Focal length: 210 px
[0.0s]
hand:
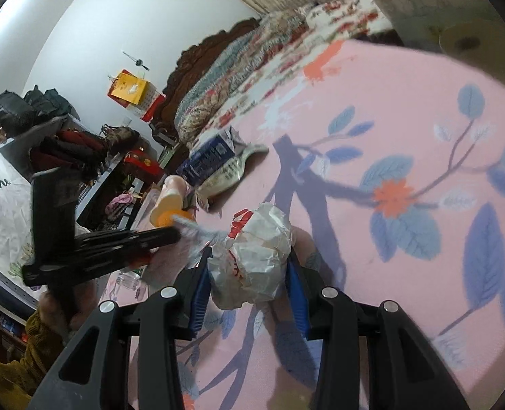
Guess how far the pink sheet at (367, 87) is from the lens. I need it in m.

approx. 0.18 m

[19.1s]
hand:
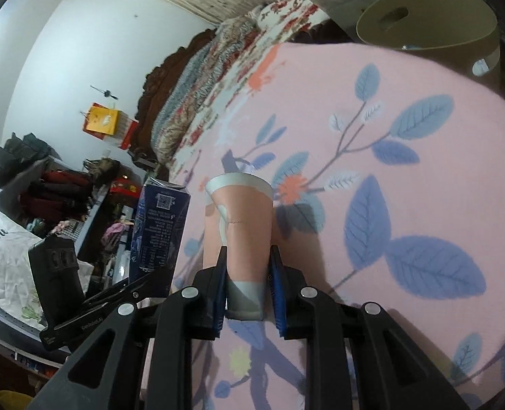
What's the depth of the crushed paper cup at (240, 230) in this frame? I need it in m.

approx. 0.10 m

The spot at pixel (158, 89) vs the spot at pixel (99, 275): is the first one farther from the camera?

yes

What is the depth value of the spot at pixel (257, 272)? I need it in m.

approx. 0.10 m

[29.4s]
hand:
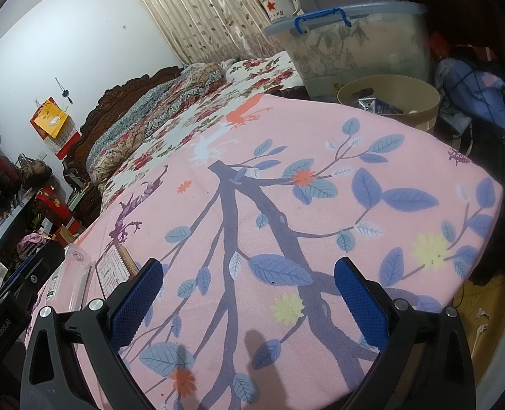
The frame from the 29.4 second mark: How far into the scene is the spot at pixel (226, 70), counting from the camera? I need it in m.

approx. 1.41 m

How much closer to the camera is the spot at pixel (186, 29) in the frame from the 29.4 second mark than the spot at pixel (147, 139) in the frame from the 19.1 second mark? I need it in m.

0.63 m

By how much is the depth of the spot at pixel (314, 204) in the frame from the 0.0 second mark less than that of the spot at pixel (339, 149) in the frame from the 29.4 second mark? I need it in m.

0.08 m

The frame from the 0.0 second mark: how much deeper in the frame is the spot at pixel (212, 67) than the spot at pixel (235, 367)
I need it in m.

approx. 1.65 m

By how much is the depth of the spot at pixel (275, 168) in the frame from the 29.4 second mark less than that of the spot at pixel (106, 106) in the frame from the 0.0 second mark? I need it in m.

1.58 m

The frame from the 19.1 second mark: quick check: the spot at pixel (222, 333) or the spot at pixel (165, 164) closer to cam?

the spot at pixel (222, 333)

